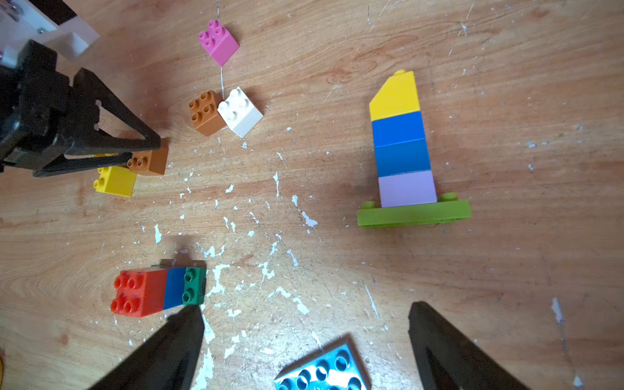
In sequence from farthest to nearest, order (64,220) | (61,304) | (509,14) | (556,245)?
(64,220)
(61,304)
(509,14)
(556,245)

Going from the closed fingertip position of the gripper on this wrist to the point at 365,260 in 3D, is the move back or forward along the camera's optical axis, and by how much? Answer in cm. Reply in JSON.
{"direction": "forward", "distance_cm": 7.3}

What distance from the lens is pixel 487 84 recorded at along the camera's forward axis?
0.540 ft

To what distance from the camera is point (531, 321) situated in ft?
0.432

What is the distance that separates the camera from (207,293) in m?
0.209

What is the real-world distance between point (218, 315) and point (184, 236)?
0.084m

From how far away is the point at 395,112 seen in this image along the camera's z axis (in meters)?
0.153

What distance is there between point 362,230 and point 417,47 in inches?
6.07

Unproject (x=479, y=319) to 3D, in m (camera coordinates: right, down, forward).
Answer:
(0.112, 0.077, 0.140)

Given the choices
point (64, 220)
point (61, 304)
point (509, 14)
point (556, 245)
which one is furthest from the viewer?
point (64, 220)

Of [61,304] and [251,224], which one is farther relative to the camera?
[61,304]

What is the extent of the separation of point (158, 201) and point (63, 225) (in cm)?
17.8

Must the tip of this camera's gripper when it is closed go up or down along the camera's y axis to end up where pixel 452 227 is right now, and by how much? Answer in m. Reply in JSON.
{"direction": "up", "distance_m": 0.025}

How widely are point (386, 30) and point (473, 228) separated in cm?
17.4

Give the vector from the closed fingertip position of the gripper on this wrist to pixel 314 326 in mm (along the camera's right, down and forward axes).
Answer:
(6, 49, 76)

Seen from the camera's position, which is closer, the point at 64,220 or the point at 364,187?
the point at 364,187

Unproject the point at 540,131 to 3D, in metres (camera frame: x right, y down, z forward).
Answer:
(0.160, -0.037, 0.148)

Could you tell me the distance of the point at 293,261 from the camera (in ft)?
0.613

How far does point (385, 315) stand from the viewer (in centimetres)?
15.7

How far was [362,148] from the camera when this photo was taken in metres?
0.187

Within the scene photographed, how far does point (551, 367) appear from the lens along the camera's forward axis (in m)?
0.125

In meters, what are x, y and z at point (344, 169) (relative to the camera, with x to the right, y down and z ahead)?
(0.034, -0.016, 0.188)

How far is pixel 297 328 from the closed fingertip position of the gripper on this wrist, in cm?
9.6

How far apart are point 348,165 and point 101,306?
31.3 centimetres

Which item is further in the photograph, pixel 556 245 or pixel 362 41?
pixel 362 41

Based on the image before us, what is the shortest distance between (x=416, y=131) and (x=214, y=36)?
0.243m

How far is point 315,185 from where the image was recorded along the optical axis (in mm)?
194
